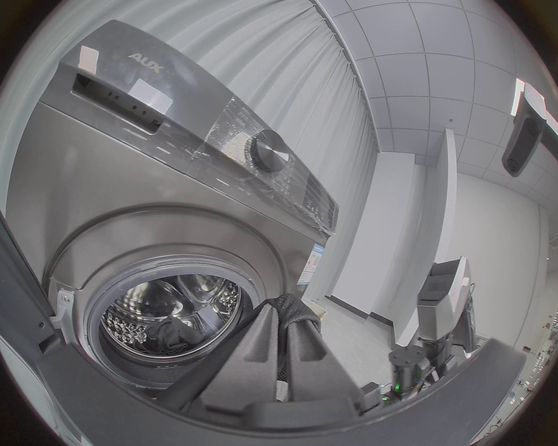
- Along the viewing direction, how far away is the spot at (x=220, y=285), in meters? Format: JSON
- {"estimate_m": 0.57}
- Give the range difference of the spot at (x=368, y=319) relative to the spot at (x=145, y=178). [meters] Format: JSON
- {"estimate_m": 1.78}
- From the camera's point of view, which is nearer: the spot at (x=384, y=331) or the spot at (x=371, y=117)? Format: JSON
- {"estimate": "spot at (x=384, y=331)"}
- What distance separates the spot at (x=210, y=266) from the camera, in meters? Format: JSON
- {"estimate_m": 0.20}
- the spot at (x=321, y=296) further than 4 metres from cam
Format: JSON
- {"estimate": false}
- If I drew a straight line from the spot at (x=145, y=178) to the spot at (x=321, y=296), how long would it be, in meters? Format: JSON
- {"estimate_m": 2.58}
